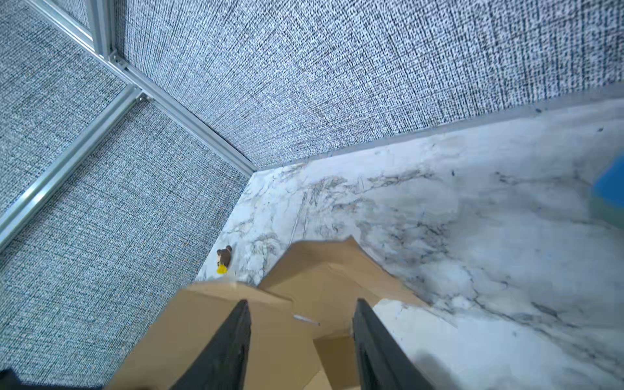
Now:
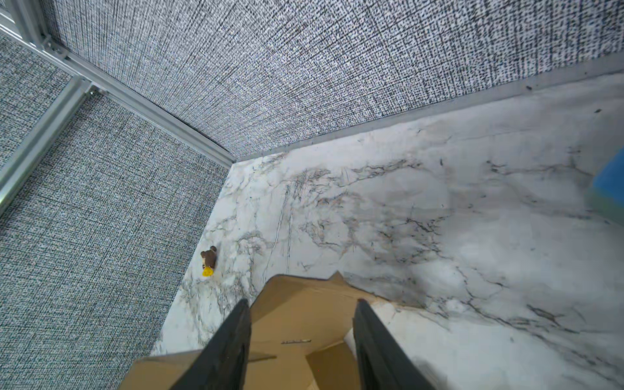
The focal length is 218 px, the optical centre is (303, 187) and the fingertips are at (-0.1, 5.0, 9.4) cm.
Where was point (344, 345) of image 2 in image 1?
[349, 339]
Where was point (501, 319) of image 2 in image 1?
[505, 315]
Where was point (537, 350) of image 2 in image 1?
[539, 344]
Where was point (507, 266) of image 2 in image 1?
[513, 266]
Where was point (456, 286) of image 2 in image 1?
[463, 284]
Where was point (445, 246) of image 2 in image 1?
[453, 247]
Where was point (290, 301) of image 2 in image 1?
[306, 273]
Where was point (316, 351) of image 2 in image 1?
[324, 337]
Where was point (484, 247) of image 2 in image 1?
[491, 249]
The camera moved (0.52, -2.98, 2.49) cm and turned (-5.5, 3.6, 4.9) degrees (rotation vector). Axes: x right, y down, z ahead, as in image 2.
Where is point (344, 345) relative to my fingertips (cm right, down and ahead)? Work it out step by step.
Match in image 1: (349, 339)
Lens distortion: small
With the camera's turn undone = (349, 339) rotated by (5.5, -3.6, -4.9) degrees = (344, 305)
Disparity in y = 305 - 345 = -40 px
Pixels from centre = 305 - 187 = 118 px
Depth = (focal length * move down - pixels from centre * move ahead) / disparity = (218 * (-2.98) - 118 * 2.49) / (-40) = (-649.64 - 293.82) / (-40) = -943.46 / (-40) = 23.6 cm
Right of the camera: about 4.5 cm
Down from the camera: about 16.1 cm
Offset = (right, down, depth) - fingertips = (4.5, 16.1, 23.6) - (-0.1, 5.0, 9.4) = (4.6, 11.1, 14.2) cm
If I closed now, would that point be between the fingertips? no
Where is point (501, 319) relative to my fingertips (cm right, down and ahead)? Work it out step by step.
Match in image 1: (505, 315)
Lens distortion: small
With the camera's turn undone = (505, 315) rotated by (5.5, -3.6, -4.9) degrees = (481, 267)
Disparity in y = 267 - 319 = -52 px
Pixels from centre = 267 - 187 = 80 px
Depth = (focal length * move down - pixels from centre * move ahead) / disparity = (218 * (-2.98) - 80 * 2.49) / (-52) = (-649.64 - 199.2) / (-52) = -848.84 / (-52) = 16.3 cm
Right of the camera: about 14.9 cm
Down from the camera: about 9.3 cm
Offset = (right, down, depth) - fingertips = (14.9, 9.3, 16.3) - (-0.1, 5.0, 9.4) = (15.0, 4.3, 6.9) cm
If I closed now, would that point be between the fingertips? no
